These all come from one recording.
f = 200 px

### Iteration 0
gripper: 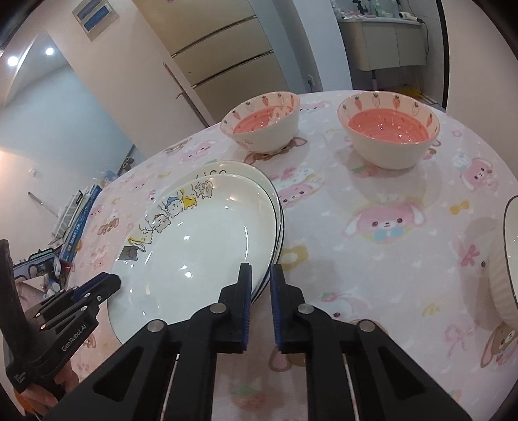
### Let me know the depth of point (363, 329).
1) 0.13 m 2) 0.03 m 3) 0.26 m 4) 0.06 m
4

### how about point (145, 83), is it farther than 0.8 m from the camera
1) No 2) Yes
2

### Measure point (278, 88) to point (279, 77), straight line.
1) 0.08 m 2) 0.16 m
1


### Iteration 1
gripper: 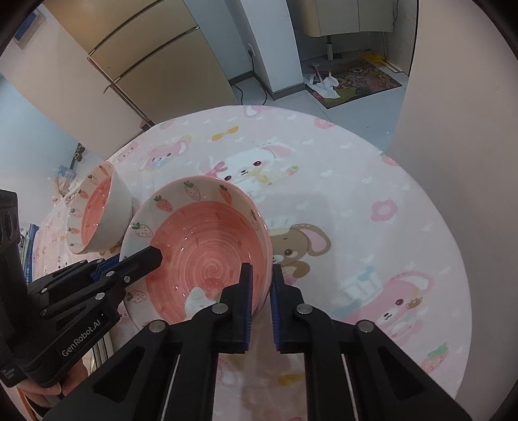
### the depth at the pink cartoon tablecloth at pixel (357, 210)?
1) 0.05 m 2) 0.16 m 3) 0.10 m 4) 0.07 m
2


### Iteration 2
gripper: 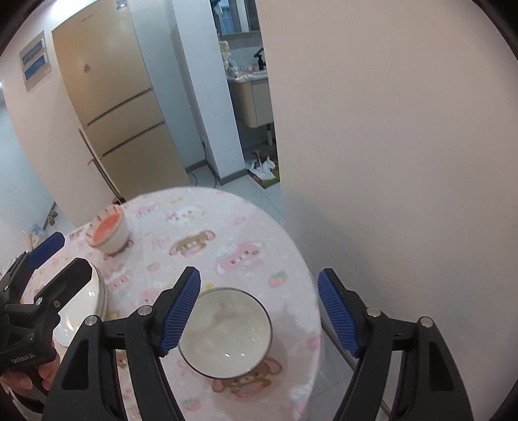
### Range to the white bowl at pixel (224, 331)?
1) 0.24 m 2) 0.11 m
1

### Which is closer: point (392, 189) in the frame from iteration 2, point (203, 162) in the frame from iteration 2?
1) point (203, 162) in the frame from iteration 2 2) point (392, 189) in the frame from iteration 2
2

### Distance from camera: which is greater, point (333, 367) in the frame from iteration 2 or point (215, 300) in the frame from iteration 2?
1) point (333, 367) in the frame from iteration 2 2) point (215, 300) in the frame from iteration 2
1

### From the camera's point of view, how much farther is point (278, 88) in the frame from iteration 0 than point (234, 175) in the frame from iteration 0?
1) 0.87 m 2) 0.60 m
1

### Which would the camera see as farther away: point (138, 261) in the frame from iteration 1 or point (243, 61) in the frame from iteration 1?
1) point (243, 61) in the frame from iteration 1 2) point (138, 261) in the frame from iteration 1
1

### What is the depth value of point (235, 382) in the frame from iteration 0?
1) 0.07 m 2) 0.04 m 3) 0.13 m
3

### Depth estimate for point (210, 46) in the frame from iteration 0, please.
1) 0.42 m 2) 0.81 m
2

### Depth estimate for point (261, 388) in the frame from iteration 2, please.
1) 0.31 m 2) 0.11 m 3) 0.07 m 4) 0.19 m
4

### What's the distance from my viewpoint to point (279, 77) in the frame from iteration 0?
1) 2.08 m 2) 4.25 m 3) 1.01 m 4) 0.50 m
3

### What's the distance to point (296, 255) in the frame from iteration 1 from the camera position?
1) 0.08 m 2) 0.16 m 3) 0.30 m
2

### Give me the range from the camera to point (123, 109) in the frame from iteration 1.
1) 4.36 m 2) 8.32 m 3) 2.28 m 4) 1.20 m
4

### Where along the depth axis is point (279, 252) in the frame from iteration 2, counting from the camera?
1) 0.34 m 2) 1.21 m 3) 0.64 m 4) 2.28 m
1

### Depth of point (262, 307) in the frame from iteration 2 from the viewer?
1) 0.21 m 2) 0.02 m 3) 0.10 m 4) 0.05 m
1

